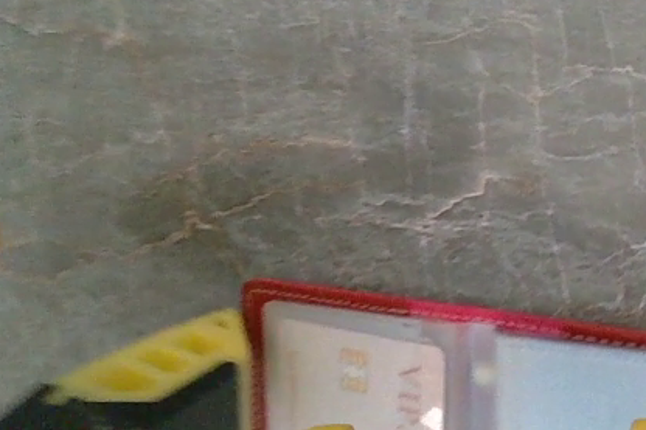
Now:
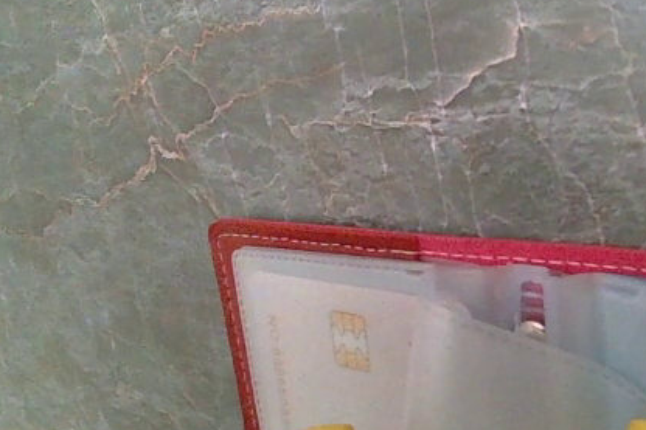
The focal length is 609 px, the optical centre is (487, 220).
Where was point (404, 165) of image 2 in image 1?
[401, 252]
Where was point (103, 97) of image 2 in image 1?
[147, 175]
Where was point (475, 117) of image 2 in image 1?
[453, 227]
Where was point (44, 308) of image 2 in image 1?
[40, 342]
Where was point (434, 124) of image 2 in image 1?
[424, 229]
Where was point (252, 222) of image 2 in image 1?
[281, 283]
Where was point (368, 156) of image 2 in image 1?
[375, 244]
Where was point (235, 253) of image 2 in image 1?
[265, 305]
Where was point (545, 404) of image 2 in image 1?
[489, 412]
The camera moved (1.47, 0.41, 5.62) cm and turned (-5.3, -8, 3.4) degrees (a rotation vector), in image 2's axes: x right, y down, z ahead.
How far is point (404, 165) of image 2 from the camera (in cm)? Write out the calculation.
Same point in image 1: (401, 252)
Lens distortion: small
Without the rotation = (401, 252) rotated by (5.3, 8, -3.4) degrees = (487, 198)
Parallax in x = 487 − 404 = 83 px
Pixels from centre = 487 − 487 = 0 px
Depth = (focal length × move right − pixels from centre × move ahead) ÷ parallax = (609 × 1.47 − 0 × 5.62) ÷ 83 = (895.23 − 0) ÷ 83 = 895.23 ÷ 83 = 10.8 cm
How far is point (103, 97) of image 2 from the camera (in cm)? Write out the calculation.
Same point in image 1: (147, 175)
Lens distortion: small
Without the rotation = (147, 175) rotated by (5.3, 8, -3.4) degrees = (245, 139)
Parallax in x = 245 − 103 = 142 px
Pixels from centre = 245 − 487 = -242 px
Depth = (focal length × move right − pixels from centre × move ahead) ÷ parallax = (609 × 1.47 − (-242) × 5.62) ÷ 142 = (895.23 − (-1360.04)) ÷ 142 = 2255.27 ÷ 142 = 15.9 cm
